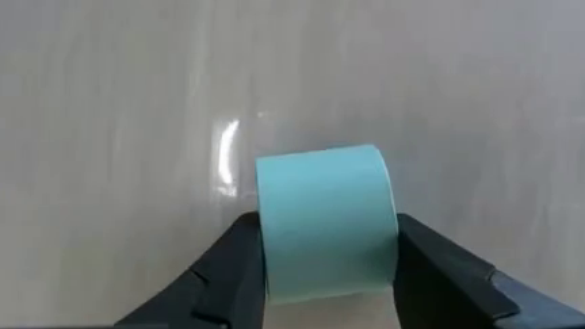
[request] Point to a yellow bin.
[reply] Can't see any yellow bin.
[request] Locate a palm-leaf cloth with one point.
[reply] Not in view.
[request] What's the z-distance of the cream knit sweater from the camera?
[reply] No cream knit sweater in view.
[request] Work out how far pixel x=389, y=191 is from the pale mint block at pixel x=325, y=221.
[reply] Roughly 1.6 cm.
